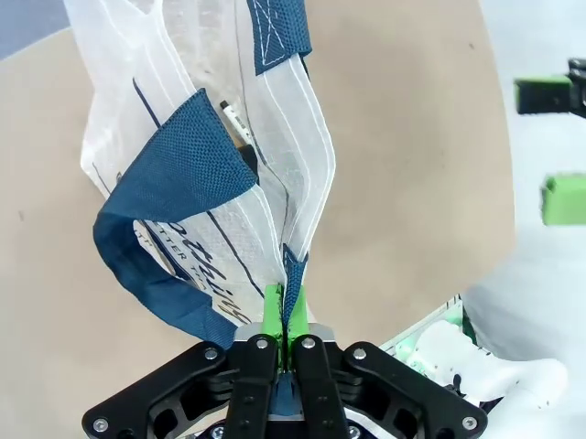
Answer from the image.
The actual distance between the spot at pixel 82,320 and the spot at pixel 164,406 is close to 35.8 centimeters.
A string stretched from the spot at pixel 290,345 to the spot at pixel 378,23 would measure 46.7 centimeters.
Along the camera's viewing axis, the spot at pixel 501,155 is 56.6 centimeters out.
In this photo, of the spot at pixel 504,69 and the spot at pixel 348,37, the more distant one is the spot at pixel 504,69.
